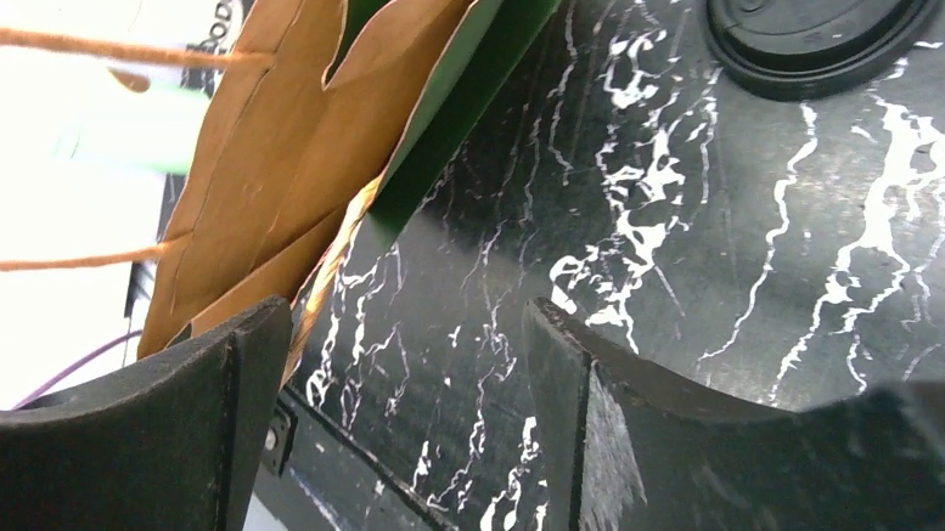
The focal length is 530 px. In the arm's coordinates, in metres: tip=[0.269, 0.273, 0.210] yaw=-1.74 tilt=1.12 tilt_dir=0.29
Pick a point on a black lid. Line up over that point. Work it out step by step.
Black lid: at (817, 11)
Where the gripper would land: (644, 292)
Gap right in the image: about 0.089 m
Gap up in the image: about 0.117 m
Image right, in the arm's axes = (cos(yaw), sin(yaw)) = (cos(-1.74), sin(-1.74)) = (-0.168, -0.986)
Image up, in the arm's axes = (-sin(yaw), cos(yaw)) = (0.986, -0.168)
Move = gap right * image right + gap up * image up = 0.089 * (-0.168, -0.986) + 0.117 * (0.986, -0.168) = (0.100, -0.107) m
New position = tip + move = (0.269, 0.273) + (0.100, -0.107) = (0.369, 0.166) m
Distance to move = sqrt(0.100^2 + (-0.107)^2) = 0.146 m
Already lined up (within 0.02 m)? 0.146 >= 0.02, so no
